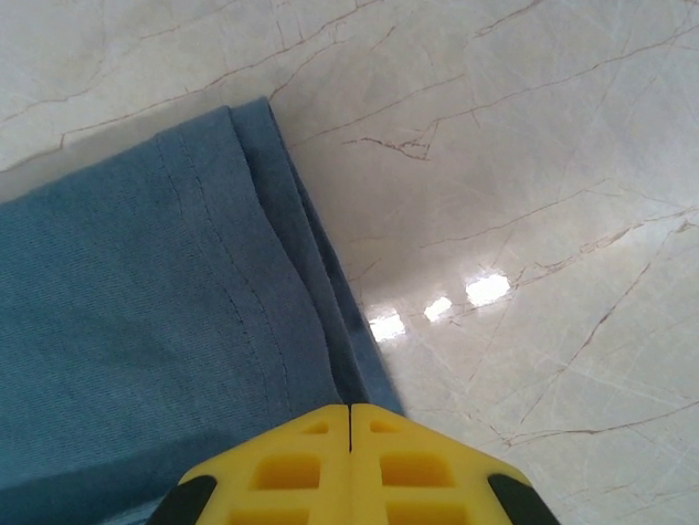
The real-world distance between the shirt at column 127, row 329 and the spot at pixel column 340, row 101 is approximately 3.4 inches.
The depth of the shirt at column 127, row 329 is 4.9 inches.
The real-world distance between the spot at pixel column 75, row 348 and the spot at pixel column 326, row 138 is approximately 3.7 inches.
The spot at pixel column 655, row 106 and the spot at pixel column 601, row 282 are 1.9 inches apart.
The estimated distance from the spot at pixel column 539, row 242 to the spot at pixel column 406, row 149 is 1.8 inches.
